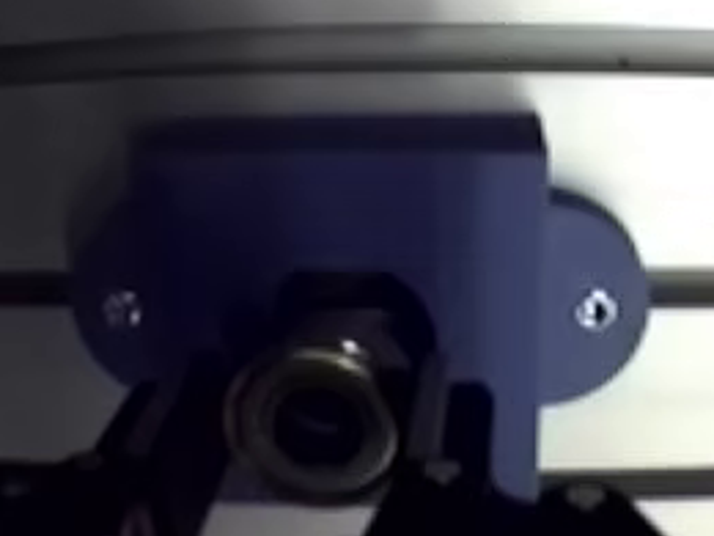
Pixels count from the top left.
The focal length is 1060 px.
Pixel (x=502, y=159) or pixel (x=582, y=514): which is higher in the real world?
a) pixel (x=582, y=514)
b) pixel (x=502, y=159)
a
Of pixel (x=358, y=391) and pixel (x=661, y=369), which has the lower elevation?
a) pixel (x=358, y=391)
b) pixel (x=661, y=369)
b
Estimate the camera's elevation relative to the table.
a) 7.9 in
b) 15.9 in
a
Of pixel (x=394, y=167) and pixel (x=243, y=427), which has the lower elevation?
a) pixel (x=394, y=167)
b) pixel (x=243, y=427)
a
